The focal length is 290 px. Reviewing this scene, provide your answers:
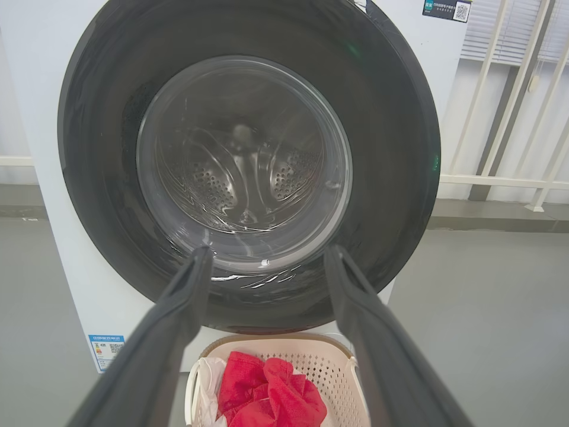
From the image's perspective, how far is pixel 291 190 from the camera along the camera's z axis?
19.85 inches

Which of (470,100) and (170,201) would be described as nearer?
(170,201)

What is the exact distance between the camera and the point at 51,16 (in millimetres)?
325

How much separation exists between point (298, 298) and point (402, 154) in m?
0.279

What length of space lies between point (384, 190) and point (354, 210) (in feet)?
0.185

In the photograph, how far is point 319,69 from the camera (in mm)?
368

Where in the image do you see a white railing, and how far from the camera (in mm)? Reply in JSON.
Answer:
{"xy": [540, 118], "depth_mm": 1365}

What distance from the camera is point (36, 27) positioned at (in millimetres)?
328

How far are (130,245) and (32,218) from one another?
119.6 centimetres

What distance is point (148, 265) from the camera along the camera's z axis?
18.06 inches

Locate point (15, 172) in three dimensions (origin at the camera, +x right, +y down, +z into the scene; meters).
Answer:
(-1.240, -0.186, 1.223)

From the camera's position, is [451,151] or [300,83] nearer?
[300,83]

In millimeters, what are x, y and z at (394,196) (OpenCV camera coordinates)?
(152, -24, 408)

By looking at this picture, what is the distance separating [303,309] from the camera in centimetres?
49.2

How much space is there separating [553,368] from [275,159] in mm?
868

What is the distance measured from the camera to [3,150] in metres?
1.145

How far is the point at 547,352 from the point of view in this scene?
77.1cm

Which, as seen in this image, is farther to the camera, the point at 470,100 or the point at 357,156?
the point at 470,100
